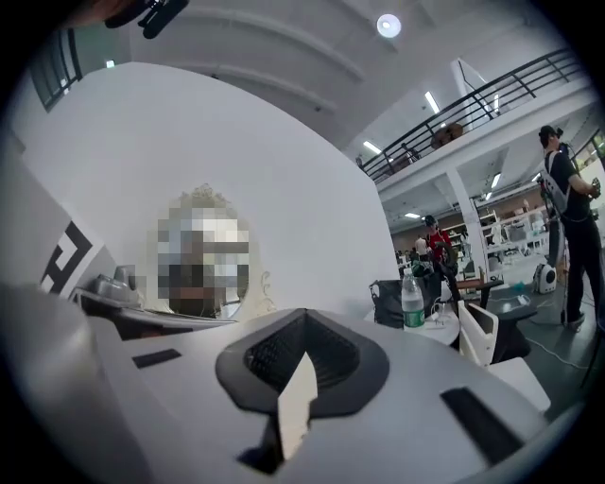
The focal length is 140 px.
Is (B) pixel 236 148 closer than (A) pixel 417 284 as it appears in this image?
No

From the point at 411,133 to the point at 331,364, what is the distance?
4.008 metres

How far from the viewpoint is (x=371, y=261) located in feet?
3.762

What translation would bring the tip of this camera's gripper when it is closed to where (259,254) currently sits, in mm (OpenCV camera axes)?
(-216, 14, 560)

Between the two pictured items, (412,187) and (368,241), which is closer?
(368,241)

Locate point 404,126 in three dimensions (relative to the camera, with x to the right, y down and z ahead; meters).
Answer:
(3.042, -3.568, 3.216)

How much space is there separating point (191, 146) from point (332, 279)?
1136mm

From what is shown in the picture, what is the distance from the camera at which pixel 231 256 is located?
0.623 m

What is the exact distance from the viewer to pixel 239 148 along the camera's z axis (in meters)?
0.739

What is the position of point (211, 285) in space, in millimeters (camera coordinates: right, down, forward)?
(-411, 192, 542)

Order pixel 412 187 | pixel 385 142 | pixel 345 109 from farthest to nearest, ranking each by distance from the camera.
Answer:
pixel 385 142 → pixel 345 109 → pixel 412 187

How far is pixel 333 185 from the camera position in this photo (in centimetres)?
110.7

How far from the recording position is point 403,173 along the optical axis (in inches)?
95.19

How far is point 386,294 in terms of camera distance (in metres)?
0.651

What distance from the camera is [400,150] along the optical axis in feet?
8.955

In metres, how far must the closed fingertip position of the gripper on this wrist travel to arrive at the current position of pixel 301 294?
0.665

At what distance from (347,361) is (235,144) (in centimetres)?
104.4

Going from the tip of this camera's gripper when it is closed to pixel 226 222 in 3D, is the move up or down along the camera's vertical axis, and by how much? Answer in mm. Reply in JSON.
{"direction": "up", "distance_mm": 142}

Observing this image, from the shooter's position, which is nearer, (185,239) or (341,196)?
(185,239)

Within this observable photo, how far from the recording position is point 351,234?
1.070m

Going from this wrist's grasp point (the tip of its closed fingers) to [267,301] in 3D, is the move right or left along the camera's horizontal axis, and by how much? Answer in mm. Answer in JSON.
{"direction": "left", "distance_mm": 175}

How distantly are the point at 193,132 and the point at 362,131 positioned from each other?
4633 millimetres

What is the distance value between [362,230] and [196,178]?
1206 millimetres

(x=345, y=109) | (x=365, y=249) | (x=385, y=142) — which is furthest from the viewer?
(x=385, y=142)

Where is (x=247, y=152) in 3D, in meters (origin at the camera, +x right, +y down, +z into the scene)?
(-0.360, -0.540, 0.761)

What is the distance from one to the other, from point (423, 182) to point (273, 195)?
2.918 metres

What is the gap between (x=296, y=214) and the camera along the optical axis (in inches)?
33.10
